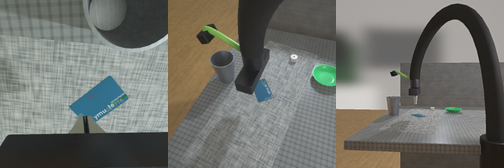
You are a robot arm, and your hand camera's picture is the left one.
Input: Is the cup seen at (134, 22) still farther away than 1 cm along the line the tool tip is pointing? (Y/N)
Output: Y
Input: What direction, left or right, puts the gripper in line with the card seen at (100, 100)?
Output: Right
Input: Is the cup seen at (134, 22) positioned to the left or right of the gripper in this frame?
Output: Right
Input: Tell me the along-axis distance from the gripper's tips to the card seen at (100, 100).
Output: 2.5 in
